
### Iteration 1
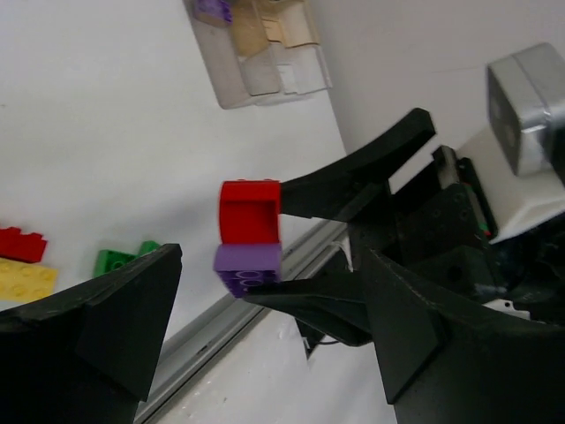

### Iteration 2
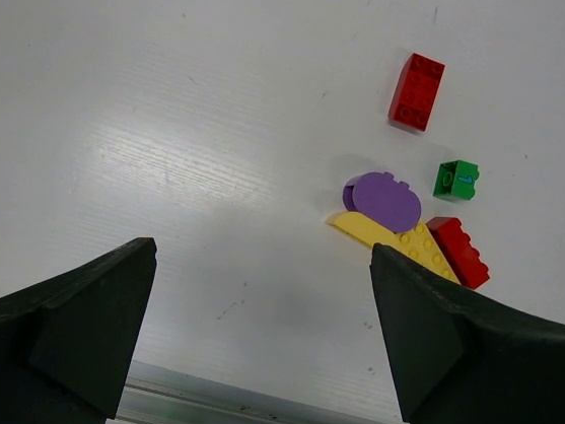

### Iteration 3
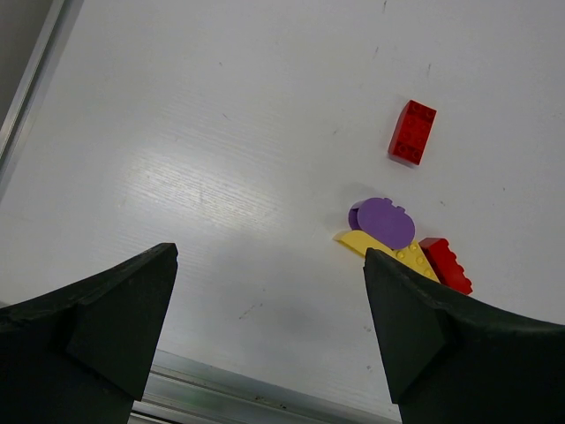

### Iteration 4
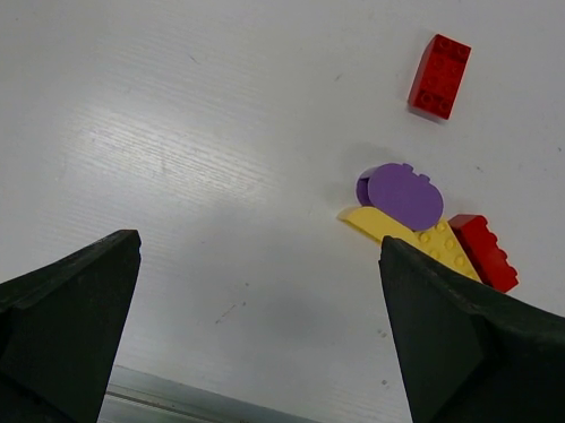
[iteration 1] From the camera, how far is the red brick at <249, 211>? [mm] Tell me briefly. Estimated at 183 mm.
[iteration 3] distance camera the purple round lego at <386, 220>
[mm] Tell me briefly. Estimated at 343 mm.
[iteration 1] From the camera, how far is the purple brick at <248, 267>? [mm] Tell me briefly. Depth: 170 mm.
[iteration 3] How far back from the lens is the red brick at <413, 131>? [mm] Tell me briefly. Roughly 364 mm.
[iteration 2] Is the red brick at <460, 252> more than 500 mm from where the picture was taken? no
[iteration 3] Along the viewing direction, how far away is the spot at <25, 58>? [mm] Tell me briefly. That's 348 mm.
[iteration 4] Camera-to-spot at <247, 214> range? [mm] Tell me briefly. It's roughly 353 mm from the lens.
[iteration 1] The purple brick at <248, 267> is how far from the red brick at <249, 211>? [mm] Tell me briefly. About 30 mm apart.
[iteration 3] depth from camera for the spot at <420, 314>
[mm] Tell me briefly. Looks like 89 mm.
